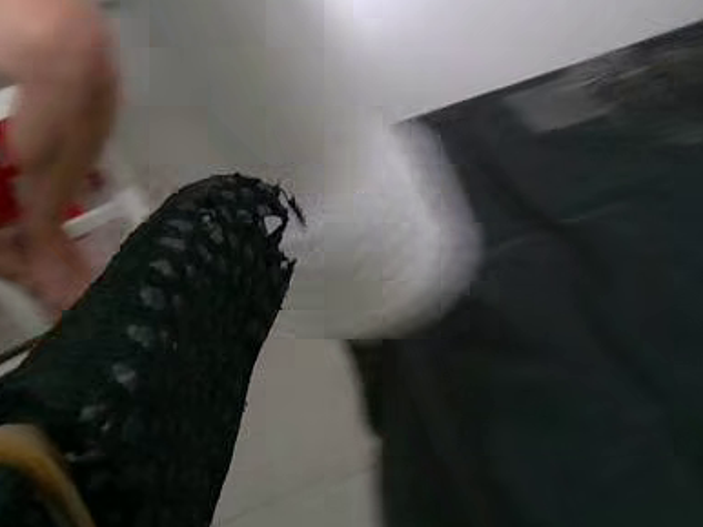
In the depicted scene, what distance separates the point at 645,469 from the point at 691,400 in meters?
0.026

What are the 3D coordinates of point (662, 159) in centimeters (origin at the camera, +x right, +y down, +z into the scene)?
(14.2, -4.7, 31.9)

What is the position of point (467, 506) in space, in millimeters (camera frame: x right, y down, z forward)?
(38, 77, 240)

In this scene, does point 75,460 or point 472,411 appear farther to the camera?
point 472,411

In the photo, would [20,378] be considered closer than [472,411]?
Yes

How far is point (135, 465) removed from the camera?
65mm

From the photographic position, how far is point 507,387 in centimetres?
25.4

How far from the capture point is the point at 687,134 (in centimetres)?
33.0

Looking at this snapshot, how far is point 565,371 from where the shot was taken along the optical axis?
246 millimetres

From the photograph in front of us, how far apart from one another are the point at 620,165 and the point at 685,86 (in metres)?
0.084

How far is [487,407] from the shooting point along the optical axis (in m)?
0.255

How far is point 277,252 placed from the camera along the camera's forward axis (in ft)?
0.327

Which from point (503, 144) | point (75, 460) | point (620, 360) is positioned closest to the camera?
point (75, 460)

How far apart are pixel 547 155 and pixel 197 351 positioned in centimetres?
29.8

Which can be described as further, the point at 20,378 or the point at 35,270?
the point at 35,270

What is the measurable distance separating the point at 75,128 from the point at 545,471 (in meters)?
0.787

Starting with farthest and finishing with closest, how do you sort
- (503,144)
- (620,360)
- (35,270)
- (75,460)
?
(35,270), (503,144), (620,360), (75,460)

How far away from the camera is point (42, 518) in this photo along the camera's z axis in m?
0.061

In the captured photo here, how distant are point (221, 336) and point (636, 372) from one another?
18.8cm

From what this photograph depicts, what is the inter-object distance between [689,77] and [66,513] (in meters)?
0.389

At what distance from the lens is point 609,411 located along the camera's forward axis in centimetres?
23.2

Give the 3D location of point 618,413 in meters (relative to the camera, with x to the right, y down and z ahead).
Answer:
(0.085, 0.047, 0.230)

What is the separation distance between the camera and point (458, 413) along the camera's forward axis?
261 millimetres
